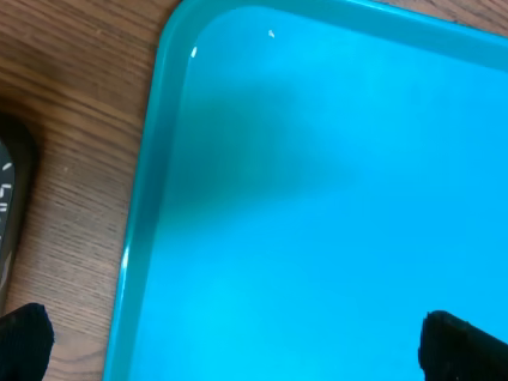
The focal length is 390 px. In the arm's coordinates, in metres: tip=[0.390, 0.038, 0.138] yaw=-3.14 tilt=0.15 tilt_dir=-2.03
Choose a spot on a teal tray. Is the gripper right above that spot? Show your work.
Teal tray: at (378, 180)
Going straight down, the gripper lands at: (220, 169)
Error right in the picture ≈ 0.096 m
Error up in the picture ≈ -0.008 m
Picture right, in the arm's axes = (cos(yaw), sin(yaw)) = (cos(-3.14), sin(-3.14)) = (-1.000, -0.002)
Picture up, in the arm's axes = (-sin(yaw), cos(yaw)) = (0.002, -1.000)
Move = error right × picture right + error up × picture up = 0.096 × (-1.000, -0.002) + (-0.008) × (0.002, -1.000) = (-0.096, 0.008) m
Goal = tip + move = (0.390, 0.038) + (-0.096, 0.008) = (0.294, 0.046) m
Distance to move = √((-0.096)² + 0.008²) = 0.096 m
Lined up (within 0.02 m)? 0.096 ≥ 0.02, so no
